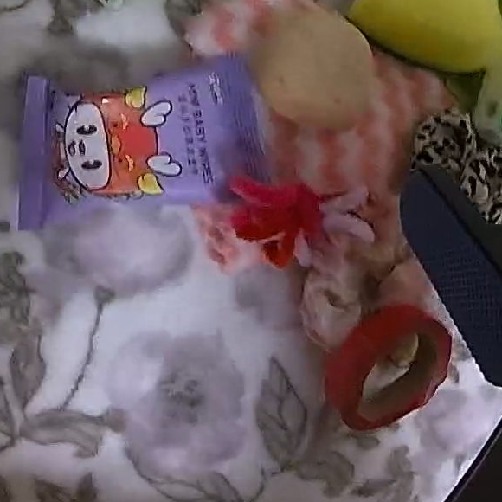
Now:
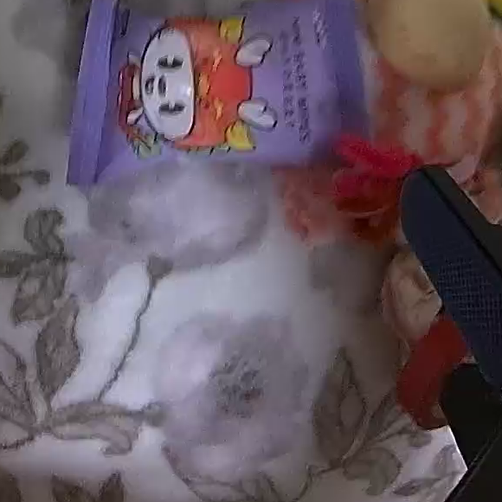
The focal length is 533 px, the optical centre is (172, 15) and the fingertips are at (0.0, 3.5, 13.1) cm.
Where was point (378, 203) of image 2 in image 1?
[272, 232]
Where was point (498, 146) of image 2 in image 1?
[402, 172]
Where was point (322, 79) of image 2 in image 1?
[220, 131]
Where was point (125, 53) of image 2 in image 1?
[53, 124]
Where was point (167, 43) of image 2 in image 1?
[83, 114]
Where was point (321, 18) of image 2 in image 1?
[218, 79]
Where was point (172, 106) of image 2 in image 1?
[92, 163]
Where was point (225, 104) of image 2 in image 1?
[135, 158]
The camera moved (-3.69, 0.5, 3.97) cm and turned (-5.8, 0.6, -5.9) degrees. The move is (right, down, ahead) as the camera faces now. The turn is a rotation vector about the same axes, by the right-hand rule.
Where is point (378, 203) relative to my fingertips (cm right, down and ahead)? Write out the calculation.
Match in image 1: (272, 232)
Lens distortion: too large to triangulate
Depth ≈ 15.0 cm
Right of the camera ≈ 6.4 cm
Down from the camera ≈ 5.9 cm
From the fingertips = (right, down, depth) − fingertips = (6.4, 5.9, 15.0) − (0.0, 3.5, 13.1) = (6.4, 2.4, 1.9) cm
Would closing now pinch that exact spot? no
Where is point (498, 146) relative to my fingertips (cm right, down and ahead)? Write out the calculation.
Match in image 1: (402, 172)
Lens distortion: too large to triangulate
Depth ≈ 17.8 cm
Right of the camera ≈ 12.9 cm
Down from the camera ≈ 5.2 cm
From the fingertips = (right, down, depth) − fingertips = (12.9, 5.2, 17.8) − (0.0, 3.5, 13.1) = (12.9, 1.7, 4.7) cm
Would closing now pinch that exact spot? no
